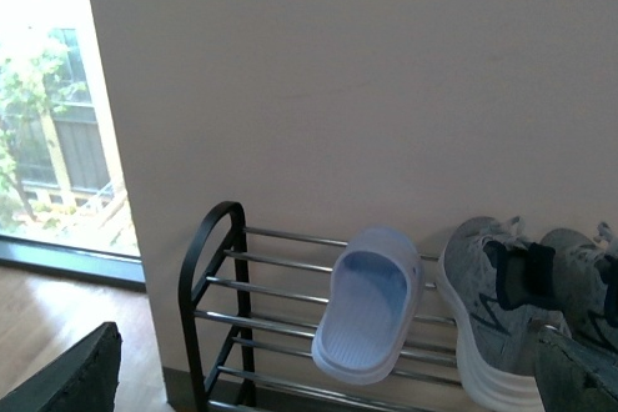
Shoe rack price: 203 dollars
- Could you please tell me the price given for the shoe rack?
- The price given for the shoe rack is 203 dollars.
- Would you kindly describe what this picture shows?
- A metal rack with footwear on it stands against a plain wall, with a bright window and wooden floor to the left.
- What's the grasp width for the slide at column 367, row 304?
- Around 90 mm, I'd say.
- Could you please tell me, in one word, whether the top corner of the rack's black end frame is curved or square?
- Curved
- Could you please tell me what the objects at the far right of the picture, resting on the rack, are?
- They are a pair of grey sneakers.
